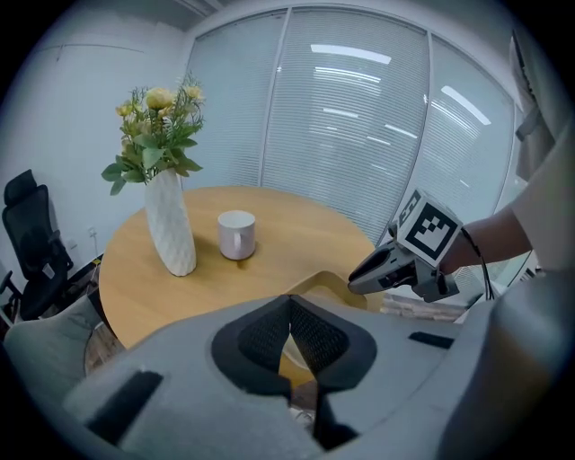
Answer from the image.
So how far away from us is the container @ (337, 283) in this picture? Answer: 255 millimeters
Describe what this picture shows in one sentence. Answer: A wide-angle view over a gripper's dark jaws shows a round wooden table with a white vase of yellow flowers, a white mug and a tan tray, while a second gripper with a black-and-white marker cube reaches in from the right.
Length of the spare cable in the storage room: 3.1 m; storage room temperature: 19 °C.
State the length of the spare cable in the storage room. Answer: 3.1 m
Is it more than 2000 millimeters from the camera to pixel (265, 196)? True or false? Answer: false
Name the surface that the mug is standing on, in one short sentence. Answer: The mug is on a round, light wooden table.
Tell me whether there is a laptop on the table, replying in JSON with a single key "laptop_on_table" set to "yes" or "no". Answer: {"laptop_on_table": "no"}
